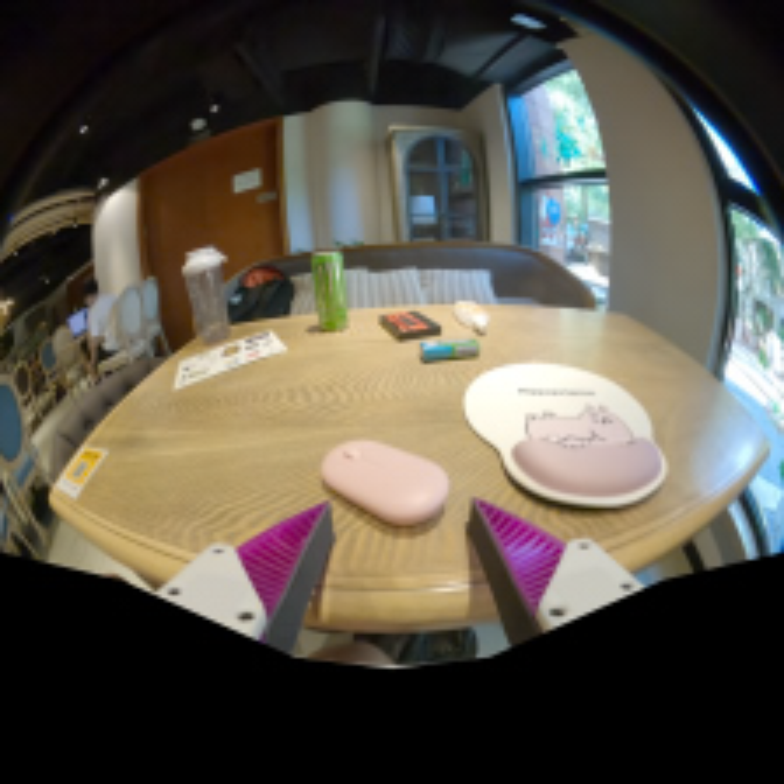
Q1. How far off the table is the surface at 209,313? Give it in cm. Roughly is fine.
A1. Roughly 6 centimetres.

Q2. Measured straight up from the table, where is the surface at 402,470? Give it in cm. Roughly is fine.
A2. Roughly 2 centimetres.

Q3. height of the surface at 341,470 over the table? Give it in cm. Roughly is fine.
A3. Roughly 2 centimetres.

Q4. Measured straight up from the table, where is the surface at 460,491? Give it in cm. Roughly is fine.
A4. Roughly 0 centimetres.

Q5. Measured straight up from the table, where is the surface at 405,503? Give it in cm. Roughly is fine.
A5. Roughly 2 centimetres.

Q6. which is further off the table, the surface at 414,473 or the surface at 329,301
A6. The surface at 329,301.

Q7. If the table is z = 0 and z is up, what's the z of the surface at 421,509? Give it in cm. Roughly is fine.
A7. Roughly 2 centimetres.

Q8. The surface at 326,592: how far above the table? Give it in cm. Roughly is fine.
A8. Roughly 0 centimetres.

